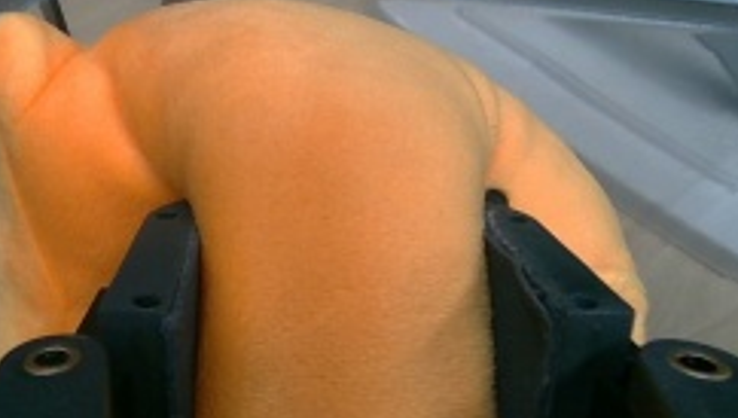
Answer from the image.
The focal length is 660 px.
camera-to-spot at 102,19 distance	14.7 cm.
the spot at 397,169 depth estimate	9.1 cm.
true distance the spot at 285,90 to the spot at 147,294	3.5 cm.
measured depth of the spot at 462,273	9.1 cm.
